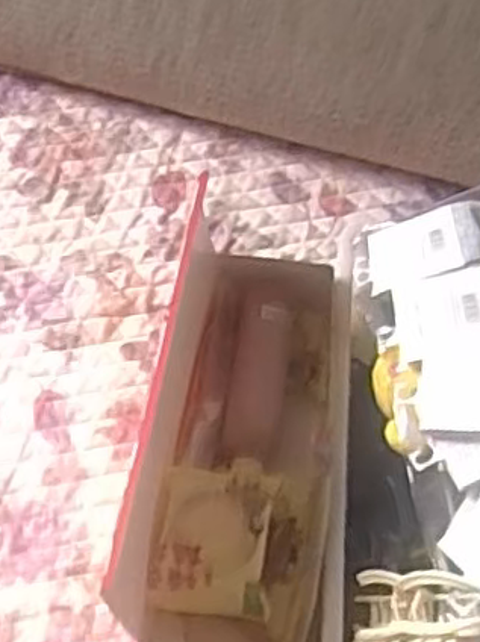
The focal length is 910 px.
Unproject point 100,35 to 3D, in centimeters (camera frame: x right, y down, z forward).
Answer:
(-16.3, -33.4, 103.8)

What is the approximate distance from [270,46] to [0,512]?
0.562 m

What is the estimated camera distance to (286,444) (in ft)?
2.860

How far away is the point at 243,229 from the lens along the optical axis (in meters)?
1.015

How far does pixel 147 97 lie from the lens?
1.065 metres

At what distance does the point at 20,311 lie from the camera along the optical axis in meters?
0.946

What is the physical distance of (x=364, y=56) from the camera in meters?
0.969

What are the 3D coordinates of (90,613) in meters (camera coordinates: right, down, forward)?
(-0.128, 0.247, 0.794)

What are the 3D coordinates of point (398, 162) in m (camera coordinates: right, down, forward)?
(0.176, -0.177, 1.018)

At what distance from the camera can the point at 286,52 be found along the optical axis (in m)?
0.990

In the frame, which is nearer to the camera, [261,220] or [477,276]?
[477,276]

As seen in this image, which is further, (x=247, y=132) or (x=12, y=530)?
(x=247, y=132)

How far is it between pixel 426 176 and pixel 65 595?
573 mm

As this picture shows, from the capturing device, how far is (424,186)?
1.028m

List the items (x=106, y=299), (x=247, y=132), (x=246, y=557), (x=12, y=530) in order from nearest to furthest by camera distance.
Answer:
(x=246, y=557) → (x=12, y=530) → (x=106, y=299) → (x=247, y=132)

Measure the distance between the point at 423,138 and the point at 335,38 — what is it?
0.144 meters

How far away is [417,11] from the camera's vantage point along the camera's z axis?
3.135 ft

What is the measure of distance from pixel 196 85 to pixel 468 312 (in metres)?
0.435

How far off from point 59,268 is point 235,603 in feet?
1.373

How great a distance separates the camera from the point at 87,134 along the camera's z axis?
1083 millimetres

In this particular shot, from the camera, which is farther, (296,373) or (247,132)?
(247,132)

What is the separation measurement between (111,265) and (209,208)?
0.139 m

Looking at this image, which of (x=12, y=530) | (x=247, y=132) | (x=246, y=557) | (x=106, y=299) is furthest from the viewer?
(x=247, y=132)
